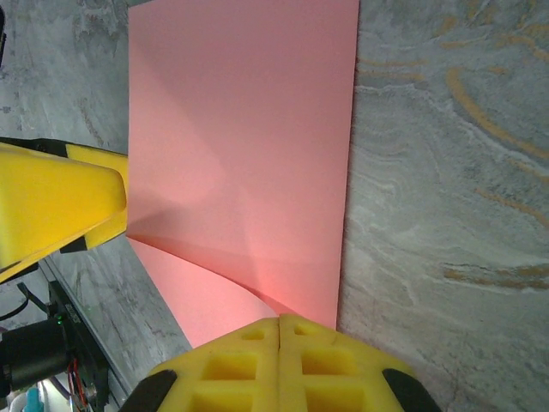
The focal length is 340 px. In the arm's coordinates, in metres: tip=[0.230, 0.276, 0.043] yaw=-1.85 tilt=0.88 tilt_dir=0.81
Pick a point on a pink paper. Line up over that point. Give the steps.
Pink paper: pixel (241, 85)
Going straight down, the gripper lands at: (335, 308)
Gap right in the picture ≈ -0.032 m
Gap up in the picture ≈ 0.077 m
Picture right, in the arm's axes = (cos(yaw), sin(yaw)) = (cos(-1.85), sin(-1.85)) = (-0.276, -0.961)
Picture up, in the arm's axes = (-sin(yaw), cos(yaw)) = (0.961, -0.276)
Move = gap right × picture right + gap up × picture up = -0.032 × (-0.276, -0.961) + 0.077 × (0.961, -0.276) = (0.083, 0.009) m
Target = tip + move = (0.230, 0.276) + (0.083, 0.009) = (0.313, 0.285) m
Length of the move = √(0.083² + 0.009²) = 0.083 m
Lined up already (within 0.02 m)? 0.083 ≥ 0.02, so no
